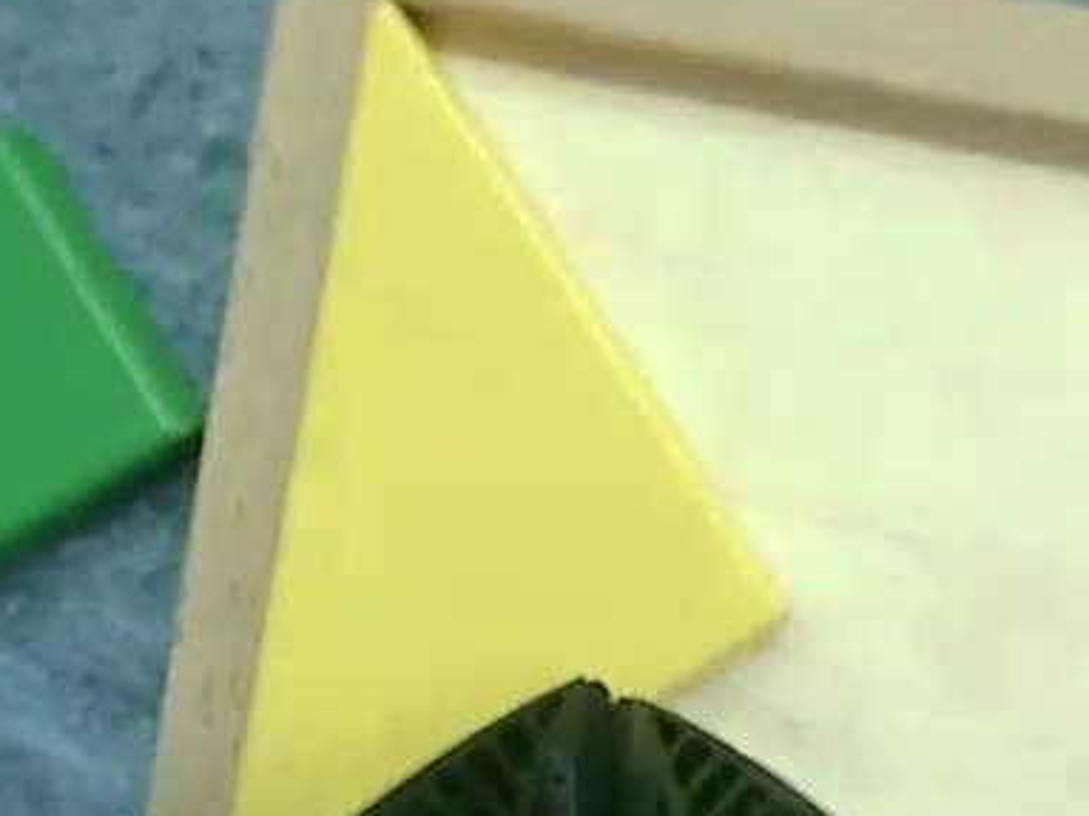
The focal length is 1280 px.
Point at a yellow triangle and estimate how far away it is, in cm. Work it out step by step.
Pixel: (507, 527)
Opposite edges: (296, 456), (736, 532)
Apparent size = √((736 − 296)² + (532 − 456)²) = 447 px
Real size ≈ 4.2 cm
Distance from the camera = focal length × real size ÷ apparent size = 1280 × 4.2 ÷ 447 = 12.0 cm
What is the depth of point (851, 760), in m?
0.125
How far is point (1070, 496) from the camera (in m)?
0.121
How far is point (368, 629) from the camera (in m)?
0.120
